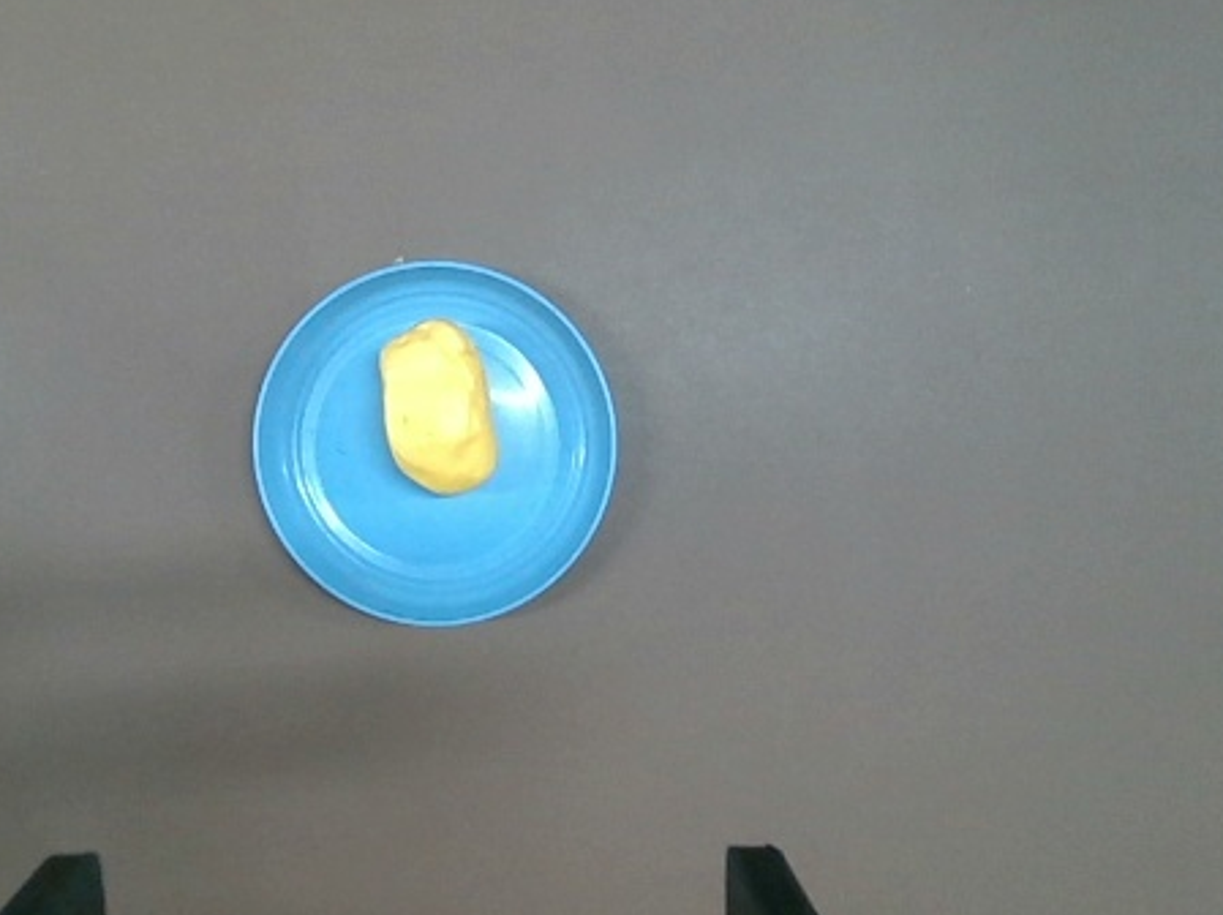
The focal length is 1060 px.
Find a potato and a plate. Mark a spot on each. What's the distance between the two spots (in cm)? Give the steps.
Potato: pixel (442, 407), depth ~ 54.9 cm
Plate: pixel (521, 540), depth ~ 58.6 cm
Gap in the image plane ~ 8.3 cm
Depth gap = 58.6 - 54.9 = 3.7 cm
Distance = sqrt(gap in the image plane**2 + depth gap**2) = sqrt(8.3**2 + 3.7**2) = 9.1 cm
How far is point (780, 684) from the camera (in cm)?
59.6
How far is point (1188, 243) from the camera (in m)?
0.571
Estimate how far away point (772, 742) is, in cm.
59.8
